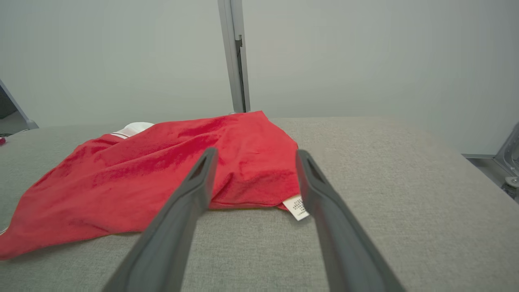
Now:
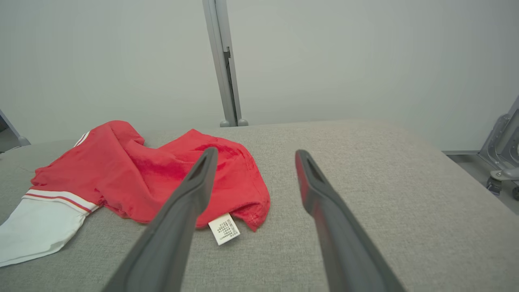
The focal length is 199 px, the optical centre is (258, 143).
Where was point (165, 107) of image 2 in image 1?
[173, 95]
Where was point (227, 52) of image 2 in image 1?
[239, 41]
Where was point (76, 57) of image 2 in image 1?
[84, 40]
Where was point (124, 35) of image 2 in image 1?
[134, 19]
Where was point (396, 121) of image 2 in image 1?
[410, 120]
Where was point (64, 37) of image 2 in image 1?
[73, 19]
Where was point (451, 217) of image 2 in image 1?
[475, 226]
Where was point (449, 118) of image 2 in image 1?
[465, 119]
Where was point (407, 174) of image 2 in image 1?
[428, 178]
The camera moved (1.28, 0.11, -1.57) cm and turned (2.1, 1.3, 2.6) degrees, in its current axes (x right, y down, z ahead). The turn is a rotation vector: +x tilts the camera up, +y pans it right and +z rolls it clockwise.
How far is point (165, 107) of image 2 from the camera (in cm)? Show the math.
Match in image 1: (173, 95)
Lens distortion: small
Corrected for the turn = (173, 95) rotated by (-2.1, -1.3, -2.6) degrees = (166, 106)
Parallax in x = 166 - 165 = 1 px, too small to triangulate
Depth by eye ≈ 75.0 cm
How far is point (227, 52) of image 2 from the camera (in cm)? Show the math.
Match in image 1: (239, 41)
Lens distortion: small
Corrected for the turn = (239, 41) rotated by (-2.1, -1.3, -2.6) degrees = (230, 51)
Parallax in x = 230 - 227 = 3 px, too small to triangulate
Depth by eye ≈ 64.8 cm
